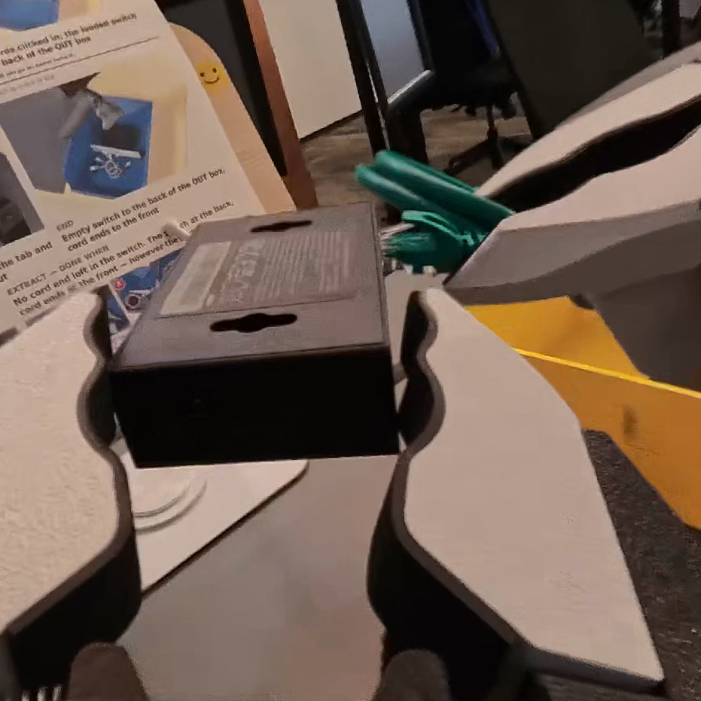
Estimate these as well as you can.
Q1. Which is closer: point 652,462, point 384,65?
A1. point 652,462

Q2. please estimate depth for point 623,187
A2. 14.9 centimetres

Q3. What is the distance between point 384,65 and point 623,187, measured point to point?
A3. 87.7 centimetres

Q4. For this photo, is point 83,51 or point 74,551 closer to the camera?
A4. point 74,551

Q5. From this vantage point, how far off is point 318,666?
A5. 34.3 centimetres

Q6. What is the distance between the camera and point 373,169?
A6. 18.0 centimetres

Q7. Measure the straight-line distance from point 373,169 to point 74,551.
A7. 14.2 centimetres

